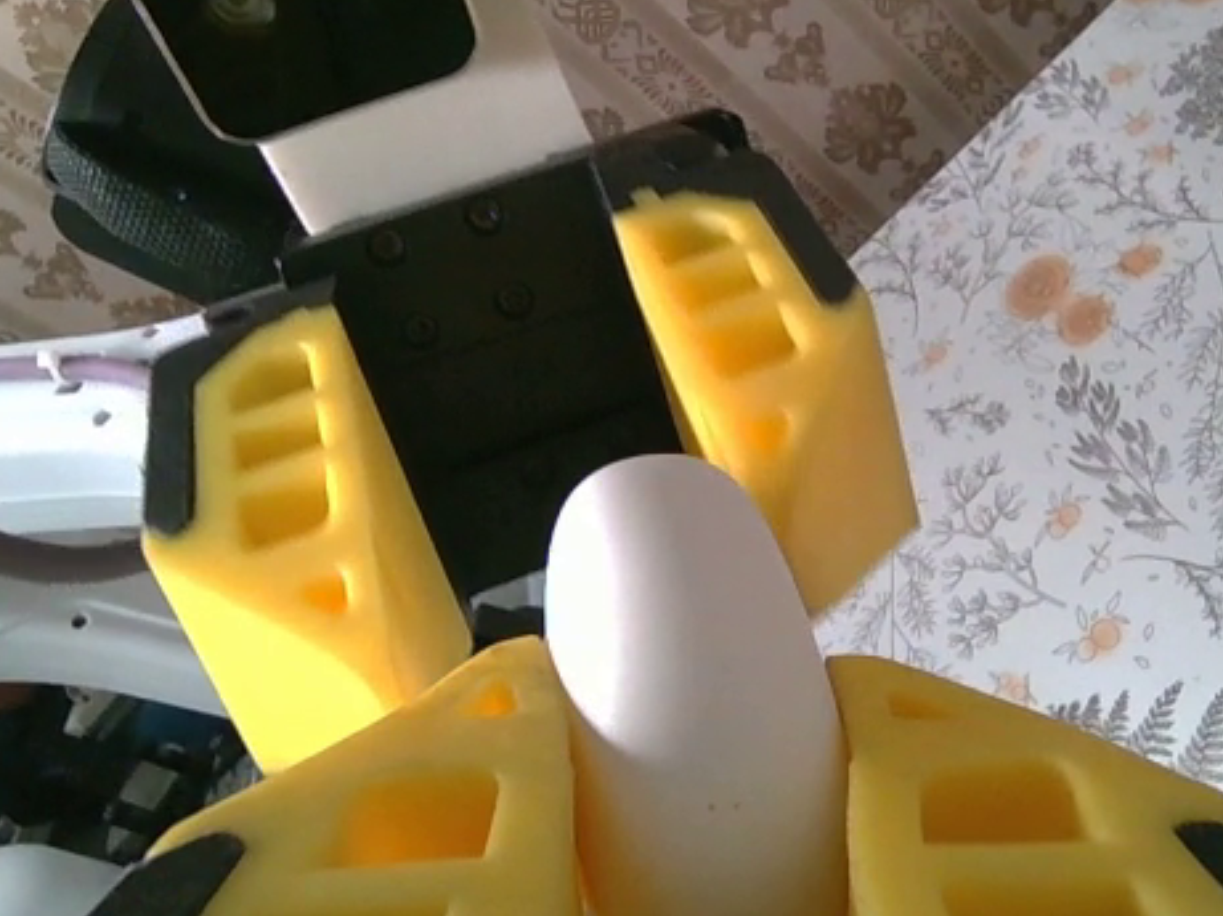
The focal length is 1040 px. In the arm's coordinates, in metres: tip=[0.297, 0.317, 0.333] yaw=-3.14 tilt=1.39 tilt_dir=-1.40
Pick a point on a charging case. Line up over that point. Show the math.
Charging case: at (688, 611)
Where the gripper would land: (707, 710)
Error right in the image ≈ 0.013 m
Error up in the image ≈ -0.003 m
Image right, in the arm's axes = (cos(yaw), sin(yaw)) = (cos(-3.14), sin(-3.14)) = (-1.000, -0.002)
Image up, in the arm's axes = (-sin(yaw), cos(yaw)) = (0.002, -1.000)
Move = error right · image right + error up · image up = 0.013 · (-1.000, -0.002) + (-0.003) · (0.002, -1.000) = (-0.013, 0.003) m
Target = tip + move = (0.297, 0.317) + (-0.013, 0.003) = (0.284, 0.320) m
Distance to move = √((-0.013)² + 0.003²) = 0.013 m
Lined up before moving (within 0.02 m)? 0.013 < 0.02, so yes
